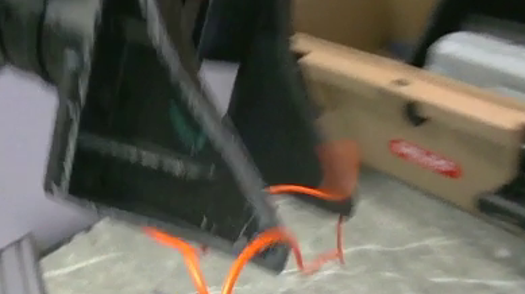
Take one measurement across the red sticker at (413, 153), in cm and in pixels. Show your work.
Physical size ≈ 7.8 cm
Edge pixels: (388, 143), (461, 172)
Apparent size = √((461 - 388)² + (172 - 143)²) = 79 px
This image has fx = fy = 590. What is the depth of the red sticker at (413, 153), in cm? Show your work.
Depth = focal length × physical size / apparent size = 590 × 7.8 / 79 = 58.3 cm
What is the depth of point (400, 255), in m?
0.578
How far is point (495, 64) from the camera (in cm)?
48.6
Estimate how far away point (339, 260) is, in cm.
59.7
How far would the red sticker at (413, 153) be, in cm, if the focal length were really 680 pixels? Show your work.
Depth = focal length × physical size / apparent size = 680 × 7.8 / 79 = 67.1 cm
